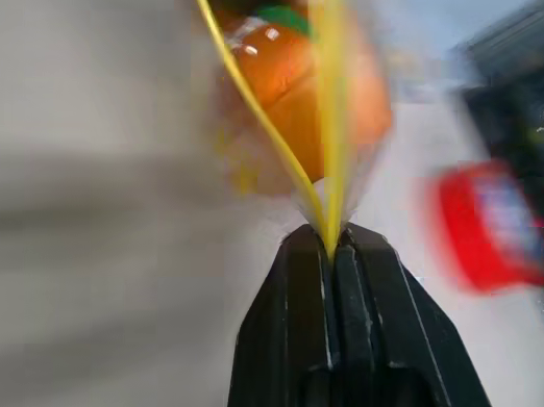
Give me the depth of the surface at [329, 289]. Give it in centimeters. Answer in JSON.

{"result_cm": 7.0}

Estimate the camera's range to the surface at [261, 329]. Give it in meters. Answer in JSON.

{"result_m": 0.065}

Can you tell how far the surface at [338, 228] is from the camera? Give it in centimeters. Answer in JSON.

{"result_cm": 8.1}

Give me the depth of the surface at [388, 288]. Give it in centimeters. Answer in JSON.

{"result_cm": 6.7}

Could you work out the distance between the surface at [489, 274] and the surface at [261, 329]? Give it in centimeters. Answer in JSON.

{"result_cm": 30.5}

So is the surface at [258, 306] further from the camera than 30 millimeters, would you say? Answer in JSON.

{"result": true}

